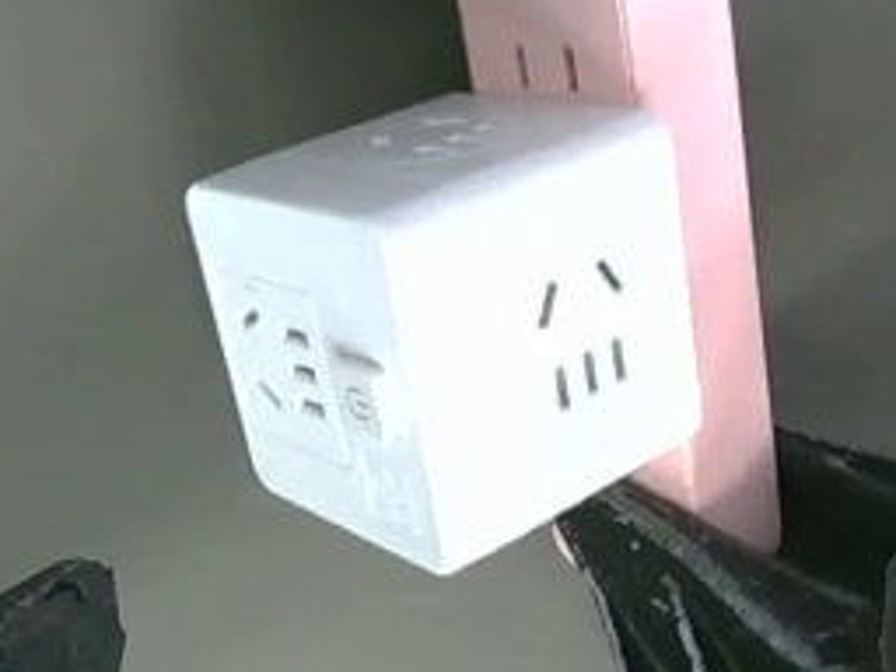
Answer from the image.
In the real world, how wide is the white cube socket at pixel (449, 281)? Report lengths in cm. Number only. 7.9
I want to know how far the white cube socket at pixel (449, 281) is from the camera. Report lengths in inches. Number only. 8.0
